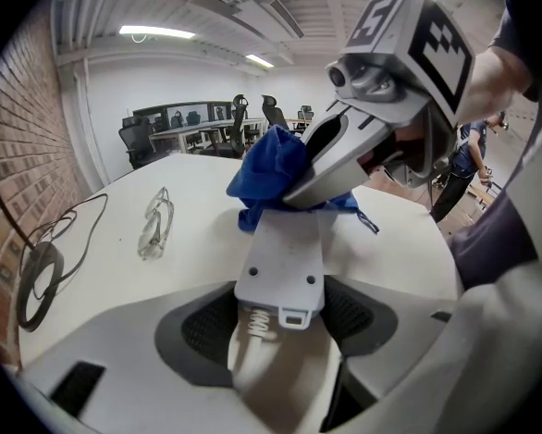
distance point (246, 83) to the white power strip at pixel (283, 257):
234.6 in.
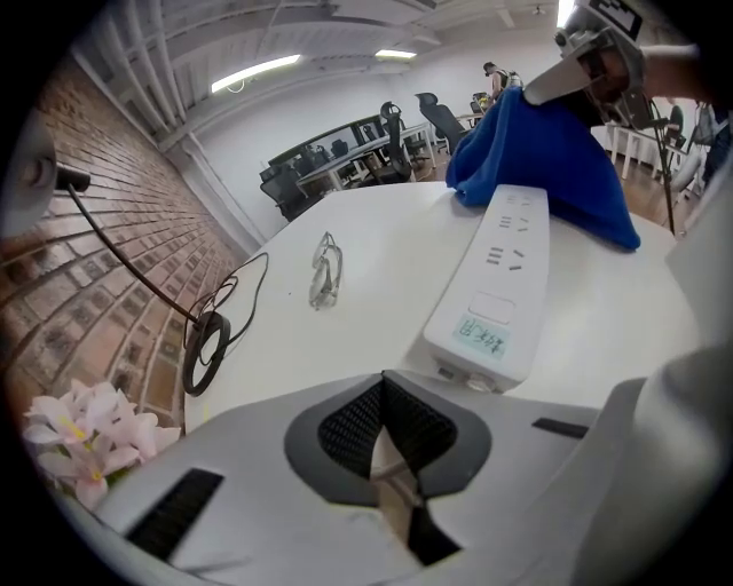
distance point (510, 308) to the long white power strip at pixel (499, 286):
0.6 in.
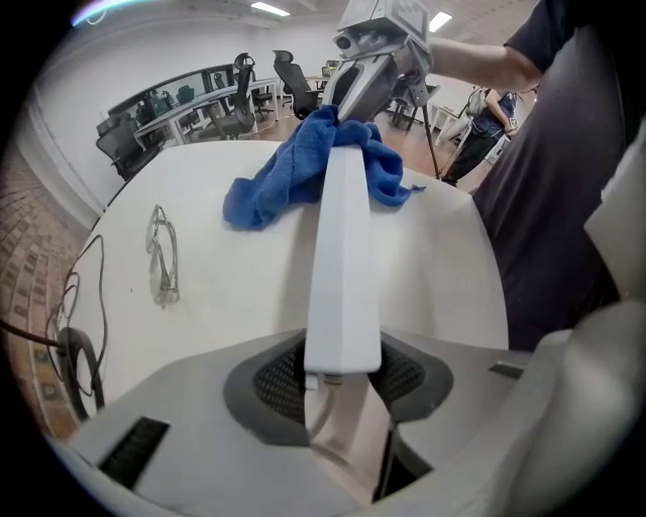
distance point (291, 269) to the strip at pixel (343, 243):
2.3 in.
